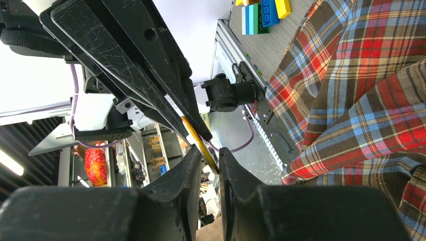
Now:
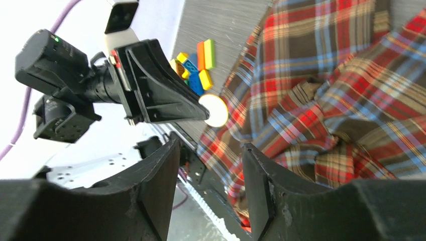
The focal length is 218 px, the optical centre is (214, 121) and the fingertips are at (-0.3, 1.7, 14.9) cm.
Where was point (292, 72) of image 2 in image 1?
[419, 29]
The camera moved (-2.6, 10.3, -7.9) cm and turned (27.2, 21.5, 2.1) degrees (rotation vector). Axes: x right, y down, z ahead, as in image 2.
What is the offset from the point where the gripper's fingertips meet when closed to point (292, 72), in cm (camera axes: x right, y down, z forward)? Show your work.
Same point in image 1: (419, 29)
Lens distortion: small
Corrected for the turn = (419, 29) rotated by (-27.2, -21.5, -2.1) degrees = (292, 141)
Parallax in y = 141 − 72 = 69 px
Pixels from centre = 141 − 121 = 20 px
Depth = (focal length × move down − pixels from centre × move ahead) / parallax = (218 × 10.3 − 20 × (-7.9)) / 69 = (2245.4 − (-158)) / 69 = 2403.4 / 69 = 34.8 cm
Right of the camera = (x − centre x) × depth / focal length = (292 − 214) × 34.8 / 218 = 12.5 cm
Down from the camera = (y − centre y) × depth / focal length = (72 − 121) × 34.8 / 218 = -7.8 cm
Offset = (right, down, depth) − fingertips = (12.5, -7.8, 34.8) − (-0.3, 1.7, 14.9) = (12.8, -9.5, 19.9) cm
Would the fingertips close on that exact spot? no
